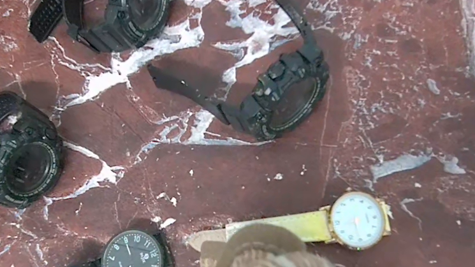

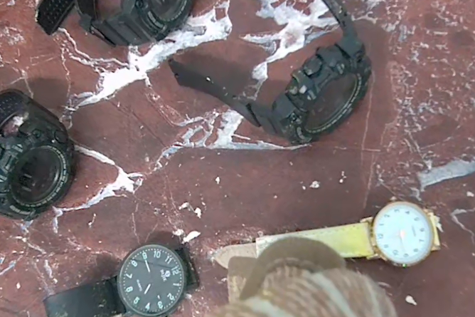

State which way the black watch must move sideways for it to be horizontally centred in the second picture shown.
right
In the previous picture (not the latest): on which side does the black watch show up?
left
